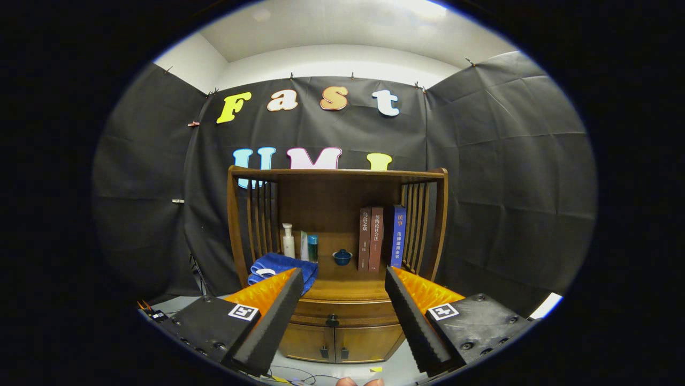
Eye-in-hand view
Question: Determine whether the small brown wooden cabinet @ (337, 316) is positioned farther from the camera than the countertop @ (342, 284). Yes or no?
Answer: no

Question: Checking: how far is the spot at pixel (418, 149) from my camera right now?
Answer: I'd say 1.086 metres.

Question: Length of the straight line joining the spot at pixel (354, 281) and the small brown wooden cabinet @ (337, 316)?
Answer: My estimate is 0.151 metres.

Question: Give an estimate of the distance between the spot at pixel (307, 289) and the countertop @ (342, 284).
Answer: Straight line: 0.117 metres.

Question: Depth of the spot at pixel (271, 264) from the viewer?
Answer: The camera is 0.471 metres from the spot at pixel (271, 264).

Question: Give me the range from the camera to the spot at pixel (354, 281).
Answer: Maybe 0.516 metres.

